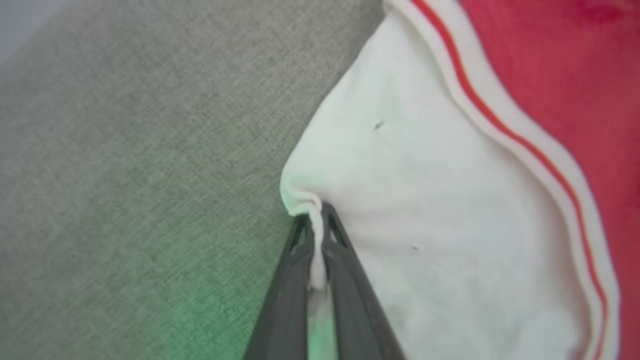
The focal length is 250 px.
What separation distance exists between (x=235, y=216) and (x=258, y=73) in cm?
6.7

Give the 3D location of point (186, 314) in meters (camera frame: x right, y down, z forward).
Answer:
(-0.060, 0.064, 0.111)

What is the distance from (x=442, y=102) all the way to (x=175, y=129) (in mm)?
118

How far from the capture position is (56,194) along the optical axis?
10.8 centimetres

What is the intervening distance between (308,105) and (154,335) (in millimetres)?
127

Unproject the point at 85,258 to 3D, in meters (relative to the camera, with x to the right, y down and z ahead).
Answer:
(-0.105, 0.039, 0.109)

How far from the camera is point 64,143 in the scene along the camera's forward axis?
109mm

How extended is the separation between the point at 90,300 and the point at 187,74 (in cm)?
11.3

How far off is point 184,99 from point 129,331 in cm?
10.9

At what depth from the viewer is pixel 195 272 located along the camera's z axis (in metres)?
0.111

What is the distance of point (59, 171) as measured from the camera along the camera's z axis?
10.9 centimetres

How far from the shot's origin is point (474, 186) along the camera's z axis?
103 mm

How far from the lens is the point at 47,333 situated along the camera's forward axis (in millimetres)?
107

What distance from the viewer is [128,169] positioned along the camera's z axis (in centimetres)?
11.1

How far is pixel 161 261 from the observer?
11.0cm

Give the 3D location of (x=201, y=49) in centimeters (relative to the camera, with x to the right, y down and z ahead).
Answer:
(-5.3, -5.8, 11.3)

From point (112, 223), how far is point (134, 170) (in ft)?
0.086

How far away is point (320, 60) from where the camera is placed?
0.386ft
